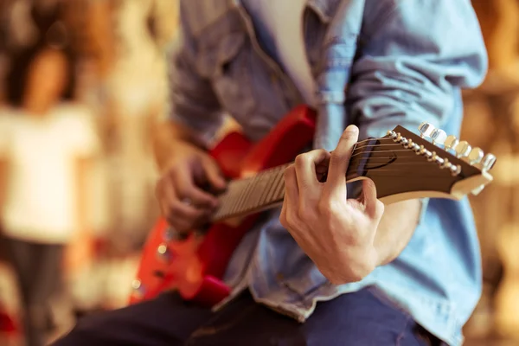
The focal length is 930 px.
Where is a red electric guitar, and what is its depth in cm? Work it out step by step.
Pixel: (265, 189)
Edges: (143, 254), (467, 143)
Size in the image = sqrt((467 - 143)^2 + (254 - 143)^2) = 342 px
Actual size ≈ 64.0 cm
Distance from the camera = focal length * actual size / size in the image = 930 * 64.0 / 342 = 174.0 cm
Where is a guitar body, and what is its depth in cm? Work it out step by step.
Pixel: (220, 238)
Edges: (135, 302), (303, 106)
Size in the image = sqrt((303 - 135)^2 + (302 - 106)^2) = 258 px
Actual size ≈ 51.1 cm
Distance from the camera = focal length * actual size / size in the image = 930 * 51.1 / 258 = 184.2 cm
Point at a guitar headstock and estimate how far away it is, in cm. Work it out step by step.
Pixel: (422, 164)
Edges: (351, 159), (488, 169)
Size in the image = sqrt((488 - 351)^2 + (169 - 159)^2) = 137 px
Actual size ≈ 19.8 cm
Distance from the camera = focal length * actual size / size in the image = 930 * 19.8 / 137 = 134.4 cm
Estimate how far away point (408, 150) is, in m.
1.364
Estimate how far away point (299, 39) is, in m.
1.743
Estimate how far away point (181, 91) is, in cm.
221.5
